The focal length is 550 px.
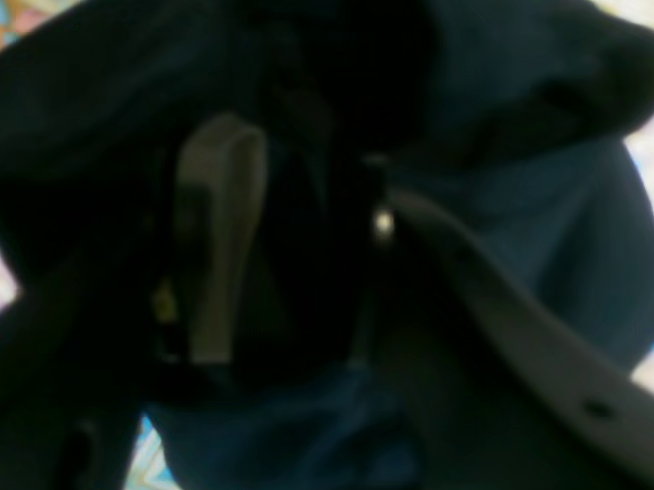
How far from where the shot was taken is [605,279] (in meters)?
0.22

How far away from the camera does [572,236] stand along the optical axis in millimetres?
218

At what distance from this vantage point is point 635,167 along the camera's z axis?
0.828 ft

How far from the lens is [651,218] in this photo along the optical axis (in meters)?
0.25
